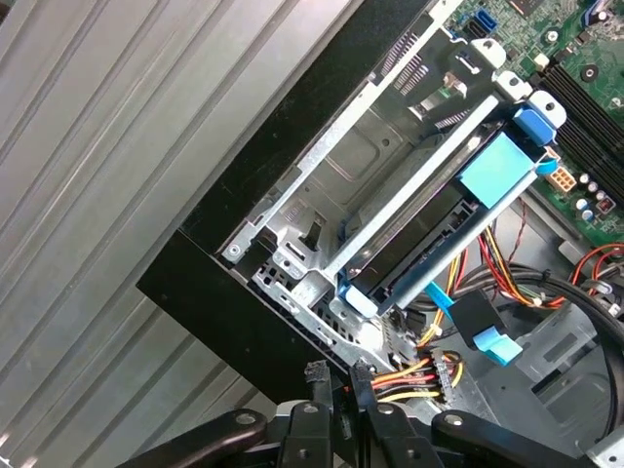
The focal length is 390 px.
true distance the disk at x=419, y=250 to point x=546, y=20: 23.0 cm
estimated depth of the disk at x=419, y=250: 18.4 cm
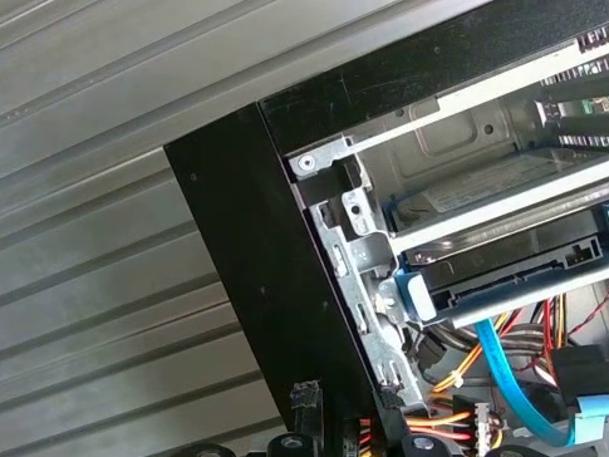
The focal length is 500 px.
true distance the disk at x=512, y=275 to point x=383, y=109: 8.1 cm
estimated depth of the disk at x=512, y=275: 18.4 cm
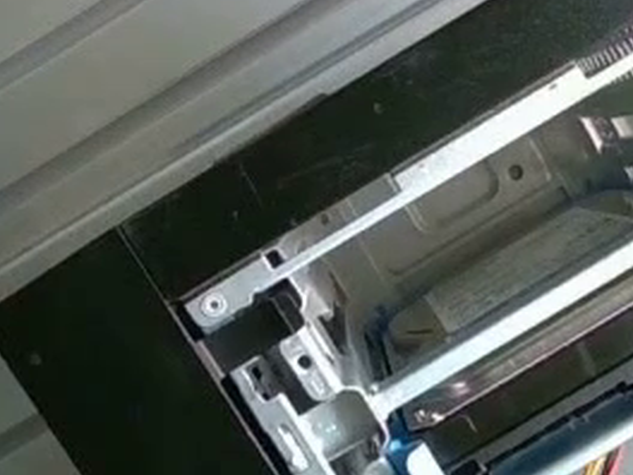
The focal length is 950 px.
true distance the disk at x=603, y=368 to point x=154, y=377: 10.3 cm
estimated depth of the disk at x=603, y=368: 21.9 cm
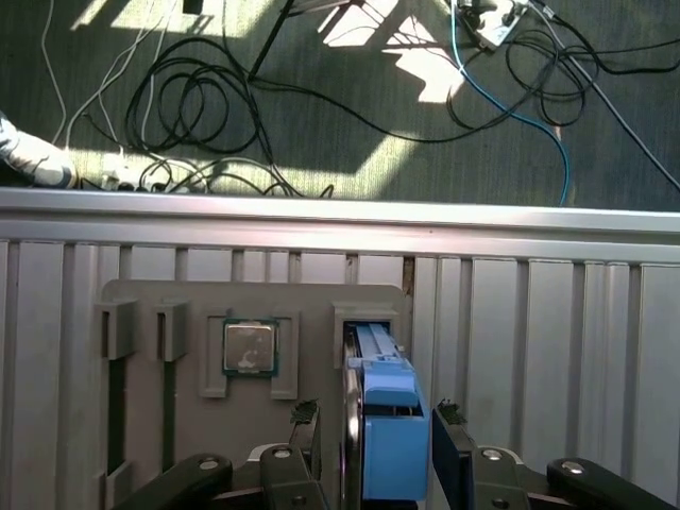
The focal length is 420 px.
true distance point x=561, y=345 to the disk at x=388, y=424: 21.1 cm
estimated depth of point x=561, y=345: 29.2 cm
